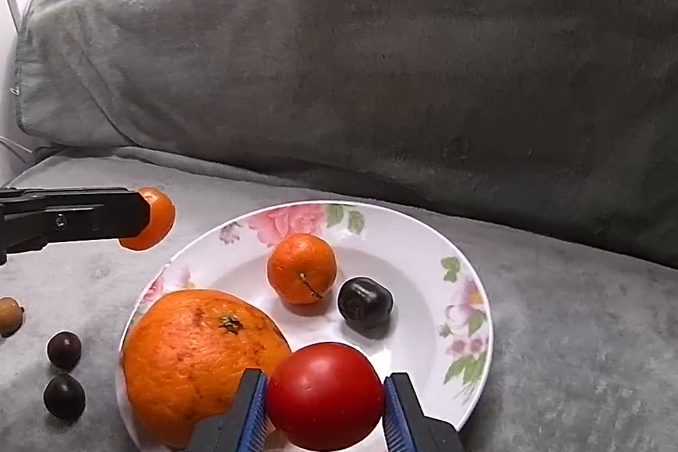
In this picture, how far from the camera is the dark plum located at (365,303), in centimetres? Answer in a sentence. The dark plum located at (365,303) is at a depth of 20.6cm.
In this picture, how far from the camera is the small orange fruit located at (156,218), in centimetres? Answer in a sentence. The small orange fruit located at (156,218) is at a depth of 16.3cm.
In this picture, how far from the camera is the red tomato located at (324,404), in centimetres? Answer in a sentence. The red tomato located at (324,404) is at a depth of 10.4cm.
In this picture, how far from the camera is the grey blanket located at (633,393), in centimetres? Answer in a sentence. The grey blanket located at (633,393) is at a depth of 16.5cm.
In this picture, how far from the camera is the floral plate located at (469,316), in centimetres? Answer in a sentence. The floral plate located at (469,316) is at a depth of 18.5cm.
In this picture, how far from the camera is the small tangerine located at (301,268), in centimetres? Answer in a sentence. The small tangerine located at (301,268) is at a depth of 21.8cm.
